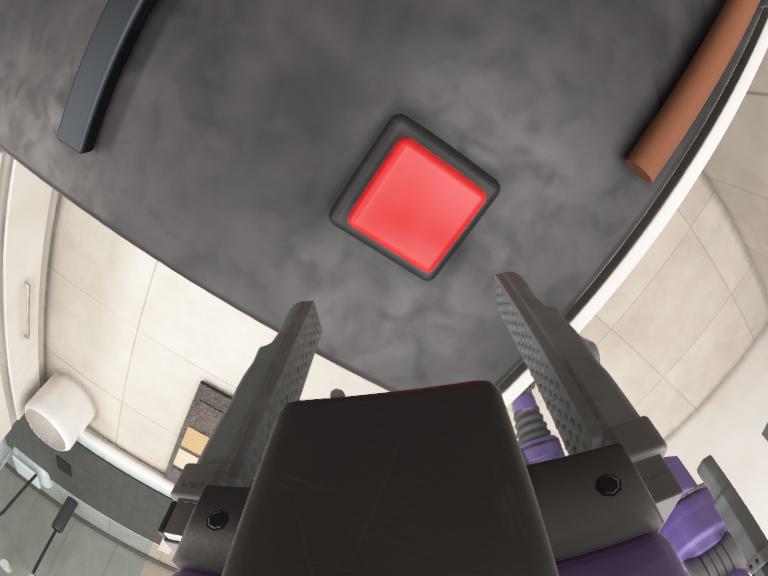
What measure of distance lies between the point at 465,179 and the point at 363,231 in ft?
0.188

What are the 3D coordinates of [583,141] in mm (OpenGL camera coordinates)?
(118, 87, -191)

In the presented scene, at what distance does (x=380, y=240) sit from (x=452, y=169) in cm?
5.1

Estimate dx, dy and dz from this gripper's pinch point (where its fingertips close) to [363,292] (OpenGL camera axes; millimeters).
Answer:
(-23, 4, -66)

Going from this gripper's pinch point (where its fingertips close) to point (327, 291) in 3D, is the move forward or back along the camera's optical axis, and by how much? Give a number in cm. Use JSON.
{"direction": "forward", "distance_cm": 6.5}

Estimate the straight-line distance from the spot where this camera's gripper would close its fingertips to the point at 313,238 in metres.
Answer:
0.081

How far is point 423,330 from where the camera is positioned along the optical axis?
246 mm

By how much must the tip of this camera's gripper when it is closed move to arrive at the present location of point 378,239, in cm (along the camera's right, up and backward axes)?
(-1.3, 3.2, -2.2)

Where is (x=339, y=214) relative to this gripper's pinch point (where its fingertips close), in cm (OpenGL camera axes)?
(-3.4, 4.6, -3.0)

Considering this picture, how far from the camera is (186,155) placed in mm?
195

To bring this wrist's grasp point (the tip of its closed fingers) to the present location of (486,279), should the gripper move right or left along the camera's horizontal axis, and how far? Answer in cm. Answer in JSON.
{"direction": "right", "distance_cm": 5.4}

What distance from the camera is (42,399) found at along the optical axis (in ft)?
4.241

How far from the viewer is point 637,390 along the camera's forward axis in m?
1.518

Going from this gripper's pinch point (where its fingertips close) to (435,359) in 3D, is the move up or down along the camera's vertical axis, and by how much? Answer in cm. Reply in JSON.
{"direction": "down", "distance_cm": 4.2}

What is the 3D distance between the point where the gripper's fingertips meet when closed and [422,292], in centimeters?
6.7

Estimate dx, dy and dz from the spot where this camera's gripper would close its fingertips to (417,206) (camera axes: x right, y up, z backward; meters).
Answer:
(0.007, 0.047, -0.014)

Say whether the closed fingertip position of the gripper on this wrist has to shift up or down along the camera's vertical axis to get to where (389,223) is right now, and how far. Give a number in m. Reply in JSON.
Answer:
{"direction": "up", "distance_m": 0.039}

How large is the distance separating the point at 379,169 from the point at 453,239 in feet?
0.169

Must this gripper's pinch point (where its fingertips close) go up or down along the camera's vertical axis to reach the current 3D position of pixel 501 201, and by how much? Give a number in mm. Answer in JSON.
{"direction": "up", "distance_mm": 57}

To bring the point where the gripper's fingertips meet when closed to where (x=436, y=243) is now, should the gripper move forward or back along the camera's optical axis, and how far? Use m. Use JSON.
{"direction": "forward", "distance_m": 0.022}
